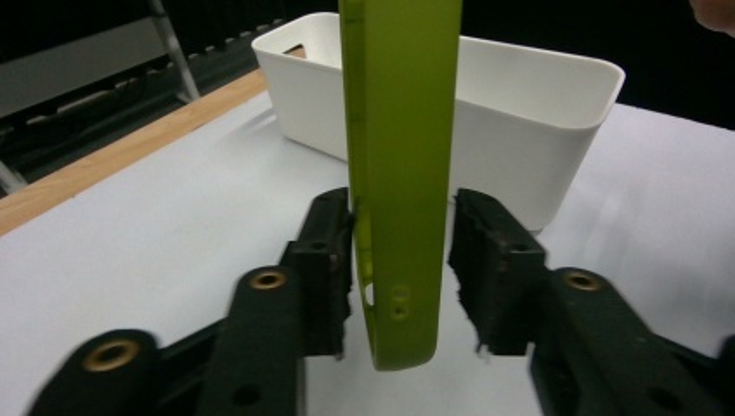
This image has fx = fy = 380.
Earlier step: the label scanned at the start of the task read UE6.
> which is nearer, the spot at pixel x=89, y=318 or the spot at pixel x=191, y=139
The spot at pixel x=89, y=318
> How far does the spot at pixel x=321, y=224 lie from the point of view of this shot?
~0.086m
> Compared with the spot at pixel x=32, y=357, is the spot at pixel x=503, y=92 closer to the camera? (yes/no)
No
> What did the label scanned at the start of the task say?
It read UE6.
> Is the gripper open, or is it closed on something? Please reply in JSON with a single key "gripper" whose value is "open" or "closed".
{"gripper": "closed"}
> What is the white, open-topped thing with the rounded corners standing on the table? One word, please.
Bin
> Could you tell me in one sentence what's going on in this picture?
A black two-jawed gripper holds a long green object upright over a white tabletop, with a white plastic bin behind it.
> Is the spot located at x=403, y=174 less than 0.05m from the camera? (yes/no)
No
